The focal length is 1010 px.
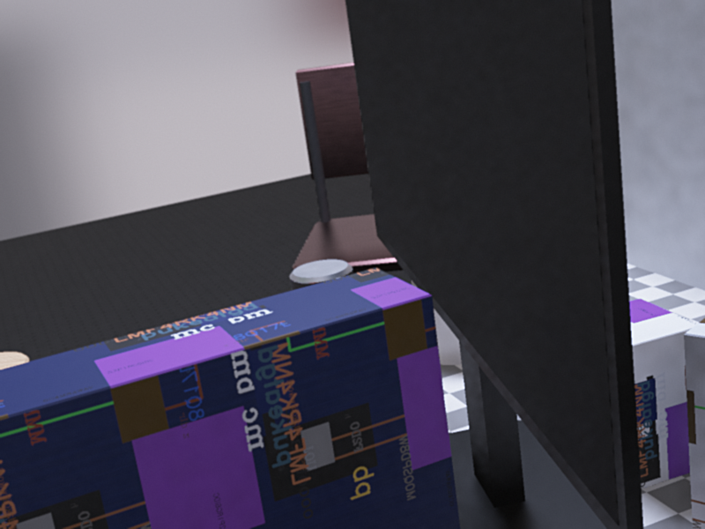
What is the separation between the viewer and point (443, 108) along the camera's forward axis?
2.160 feet

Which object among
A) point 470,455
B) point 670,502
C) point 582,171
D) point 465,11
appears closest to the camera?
point 582,171

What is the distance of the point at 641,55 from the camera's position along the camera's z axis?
118.0 centimetres

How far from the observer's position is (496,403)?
747 millimetres

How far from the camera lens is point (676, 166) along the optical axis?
1.170m

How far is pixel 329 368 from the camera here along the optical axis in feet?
1.426

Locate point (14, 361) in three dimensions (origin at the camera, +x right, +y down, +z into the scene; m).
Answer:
(-0.289, 0.083, 0.863)

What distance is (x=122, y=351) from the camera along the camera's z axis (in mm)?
433

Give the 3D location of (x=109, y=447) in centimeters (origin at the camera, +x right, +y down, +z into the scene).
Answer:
(-9.7, 7.3, 40.1)

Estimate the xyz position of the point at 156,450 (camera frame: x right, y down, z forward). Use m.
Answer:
(-0.080, 0.075, 0.409)

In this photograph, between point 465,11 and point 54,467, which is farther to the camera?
point 465,11

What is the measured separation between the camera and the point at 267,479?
17.06 inches

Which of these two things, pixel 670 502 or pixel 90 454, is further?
pixel 670 502

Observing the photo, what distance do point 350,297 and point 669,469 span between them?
43.9 cm

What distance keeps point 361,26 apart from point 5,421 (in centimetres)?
61.3

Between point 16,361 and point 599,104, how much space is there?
2.028 feet

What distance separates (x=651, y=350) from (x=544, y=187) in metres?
0.319

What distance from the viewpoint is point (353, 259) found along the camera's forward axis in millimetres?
2235

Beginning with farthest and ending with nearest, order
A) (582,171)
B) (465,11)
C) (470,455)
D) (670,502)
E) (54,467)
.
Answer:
(470,455)
(670,502)
(465,11)
(582,171)
(54,467)

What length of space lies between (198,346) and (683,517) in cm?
46.7

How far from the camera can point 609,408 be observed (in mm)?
451

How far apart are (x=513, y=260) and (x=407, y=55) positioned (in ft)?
0.785

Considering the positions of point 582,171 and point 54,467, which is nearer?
point 54,467
